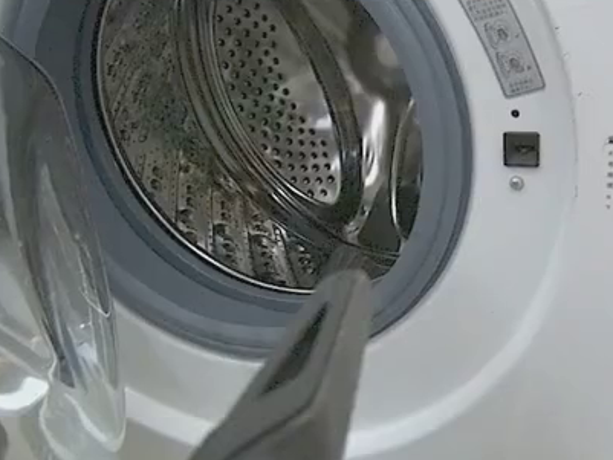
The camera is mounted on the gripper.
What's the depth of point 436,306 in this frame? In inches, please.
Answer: 20.1
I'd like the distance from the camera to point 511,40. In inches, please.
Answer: 16.6
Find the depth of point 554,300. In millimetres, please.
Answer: 451
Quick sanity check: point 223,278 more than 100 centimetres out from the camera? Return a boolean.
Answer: false
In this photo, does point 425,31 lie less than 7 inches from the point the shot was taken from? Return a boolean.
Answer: false
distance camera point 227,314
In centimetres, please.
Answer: 60.5
